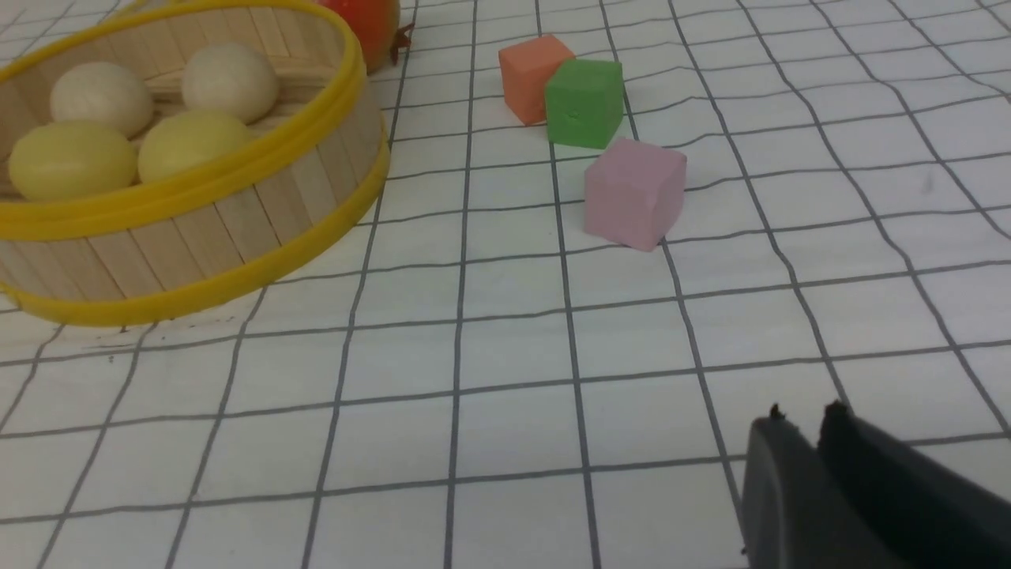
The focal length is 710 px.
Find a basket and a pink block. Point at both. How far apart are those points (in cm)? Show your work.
Basket: at (135, 255), depth ~ 31.1 cm
Pink block: at (637, 172), depth ~ 31.9 cm
Offset in the image plane ~ 22.1 cm
Depth offset = 31.9 - 31.1 = 0.8 cm
Distance = sqrt(offset in the image plane**2 + depth offset**2) = sqrt(22.1**2 + 0.8**2) = 22.1 cm
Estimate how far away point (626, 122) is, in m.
0.42
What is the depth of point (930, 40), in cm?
43.5
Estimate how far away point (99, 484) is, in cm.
27.7
